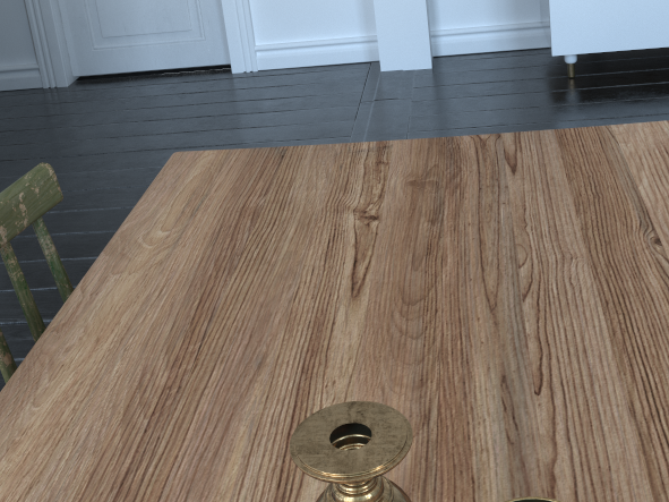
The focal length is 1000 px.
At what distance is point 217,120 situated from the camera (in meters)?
3.95

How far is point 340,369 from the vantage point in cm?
98

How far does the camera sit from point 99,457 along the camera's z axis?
90cm

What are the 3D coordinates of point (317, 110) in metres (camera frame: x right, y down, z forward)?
(-0.07, -0.55, 3.92)

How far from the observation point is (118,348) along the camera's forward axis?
41.6 inches

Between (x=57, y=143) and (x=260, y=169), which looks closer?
(x=260, y=169)

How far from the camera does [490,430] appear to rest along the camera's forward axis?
0.87 metres

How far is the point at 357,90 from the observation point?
13.5 feet

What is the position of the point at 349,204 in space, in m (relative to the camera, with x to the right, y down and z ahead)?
(0.02, -0.06, 1.32)

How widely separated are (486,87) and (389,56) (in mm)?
520

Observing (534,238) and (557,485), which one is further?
(534,238)

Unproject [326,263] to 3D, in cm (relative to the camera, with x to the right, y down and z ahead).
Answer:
(-1, 1, 118)

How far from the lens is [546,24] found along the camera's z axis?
3976 mm

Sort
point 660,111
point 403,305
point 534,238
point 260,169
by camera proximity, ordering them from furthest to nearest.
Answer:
point 660,111
point 260,169
point 534,238
point 403,305

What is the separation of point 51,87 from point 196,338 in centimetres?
391

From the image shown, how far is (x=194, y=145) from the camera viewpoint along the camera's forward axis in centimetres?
372

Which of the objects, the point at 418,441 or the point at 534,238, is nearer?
the point at 418,441

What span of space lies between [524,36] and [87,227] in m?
2.17

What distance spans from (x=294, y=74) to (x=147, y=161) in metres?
1.05

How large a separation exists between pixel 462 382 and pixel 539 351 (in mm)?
85

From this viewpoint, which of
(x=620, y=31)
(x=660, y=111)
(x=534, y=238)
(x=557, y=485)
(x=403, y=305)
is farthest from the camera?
(x=620, y=31)

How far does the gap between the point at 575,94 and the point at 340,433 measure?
343 cm

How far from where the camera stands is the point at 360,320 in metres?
1.06
